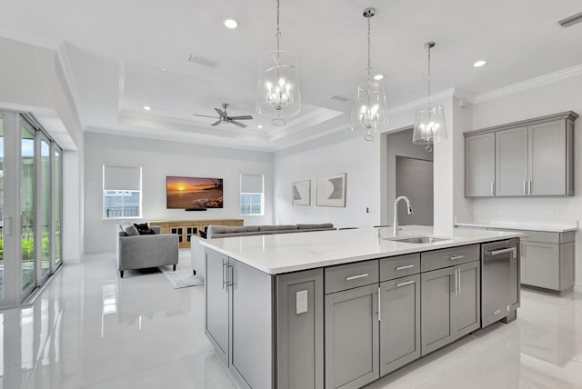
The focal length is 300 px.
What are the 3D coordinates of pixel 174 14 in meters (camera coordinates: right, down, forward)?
(-1.11, -1.70, 2.80)

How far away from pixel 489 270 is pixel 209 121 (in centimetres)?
639

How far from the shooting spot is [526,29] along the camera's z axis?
310 cm

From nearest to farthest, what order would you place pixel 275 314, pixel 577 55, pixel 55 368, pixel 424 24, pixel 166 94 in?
pixel 275 314 < pixel 55 368 < pixel 424 24 < pixel 577 55 < pixel 166 94

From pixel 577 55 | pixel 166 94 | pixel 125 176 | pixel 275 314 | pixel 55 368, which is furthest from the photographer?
pixel 125 176

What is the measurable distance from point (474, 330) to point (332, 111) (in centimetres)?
466

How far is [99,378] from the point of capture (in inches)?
79.9

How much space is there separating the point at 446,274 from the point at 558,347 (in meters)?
1.21

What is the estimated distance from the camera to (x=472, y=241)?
251 centimetres

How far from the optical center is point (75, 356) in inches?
90.8

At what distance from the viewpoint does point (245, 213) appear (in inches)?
361

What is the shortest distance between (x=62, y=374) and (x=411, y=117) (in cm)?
562

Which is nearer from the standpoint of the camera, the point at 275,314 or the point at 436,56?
the point at 275,314

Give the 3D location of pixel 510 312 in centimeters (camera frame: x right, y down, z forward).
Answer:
(220, 118, 296)

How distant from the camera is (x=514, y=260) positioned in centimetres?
300

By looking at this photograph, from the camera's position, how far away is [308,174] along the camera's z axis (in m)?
8.02

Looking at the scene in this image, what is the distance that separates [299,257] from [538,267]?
3.90m

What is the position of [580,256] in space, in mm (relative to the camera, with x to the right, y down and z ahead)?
(3852, 829, 3932)

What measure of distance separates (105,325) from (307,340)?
7.67 ft

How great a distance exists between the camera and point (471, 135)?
15.7 ft

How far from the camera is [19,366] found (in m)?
2.17

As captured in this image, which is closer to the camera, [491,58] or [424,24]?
[424,24]

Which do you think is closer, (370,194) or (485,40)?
(485,40)
